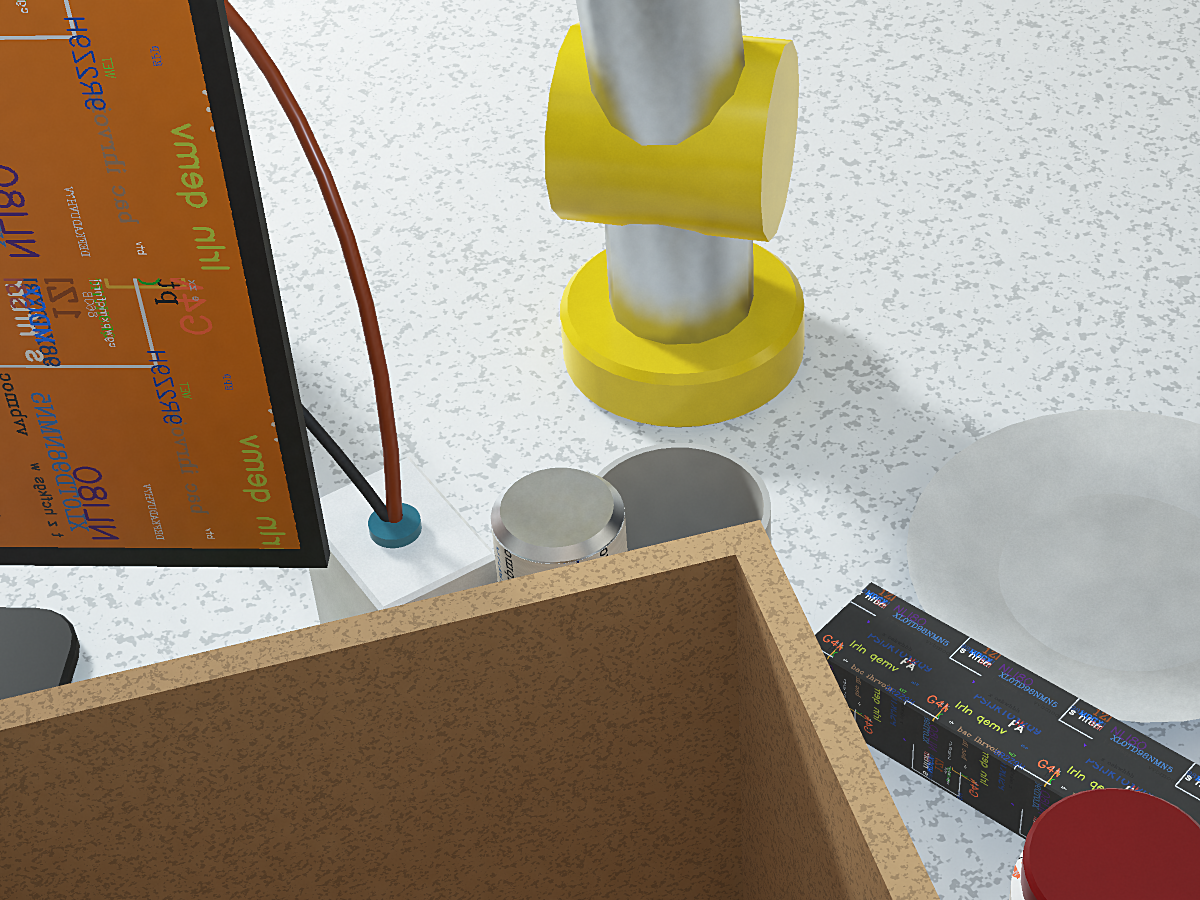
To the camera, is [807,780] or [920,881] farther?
[807,780]

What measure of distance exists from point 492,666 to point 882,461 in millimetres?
390

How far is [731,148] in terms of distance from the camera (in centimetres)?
102.8

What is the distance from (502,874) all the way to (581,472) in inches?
6.63

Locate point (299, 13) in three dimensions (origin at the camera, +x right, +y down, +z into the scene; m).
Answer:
(-0.187, -0.272, 1.430)

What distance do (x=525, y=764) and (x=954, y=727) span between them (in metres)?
0.214

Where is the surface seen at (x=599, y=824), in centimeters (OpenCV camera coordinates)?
(0.0, 13.6, 83.2)

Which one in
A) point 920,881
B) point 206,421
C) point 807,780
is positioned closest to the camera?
point 920,881

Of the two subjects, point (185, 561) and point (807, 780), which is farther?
point (185, 561)

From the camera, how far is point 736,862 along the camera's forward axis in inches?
34.25

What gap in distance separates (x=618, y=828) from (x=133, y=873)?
175mm

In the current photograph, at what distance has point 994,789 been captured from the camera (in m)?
0.931

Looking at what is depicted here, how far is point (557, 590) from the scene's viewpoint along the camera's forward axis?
29.52 inches

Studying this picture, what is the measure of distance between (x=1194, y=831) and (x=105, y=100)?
0.439m

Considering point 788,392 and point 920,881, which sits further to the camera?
point 788,392

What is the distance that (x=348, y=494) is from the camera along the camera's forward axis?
96.6cm

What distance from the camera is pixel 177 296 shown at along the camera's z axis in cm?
80.2

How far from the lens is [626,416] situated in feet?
3.708

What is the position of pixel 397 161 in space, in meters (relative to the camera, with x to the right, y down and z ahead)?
(-0.116, -0.165, 1.308)

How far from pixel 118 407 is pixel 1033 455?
45.2 centimetres

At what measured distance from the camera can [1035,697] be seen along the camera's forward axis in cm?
93.9

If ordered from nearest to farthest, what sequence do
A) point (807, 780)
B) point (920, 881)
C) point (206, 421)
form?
point (920, 881) < point (807, 780) < point (206, 421)

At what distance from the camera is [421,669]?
2.469ft
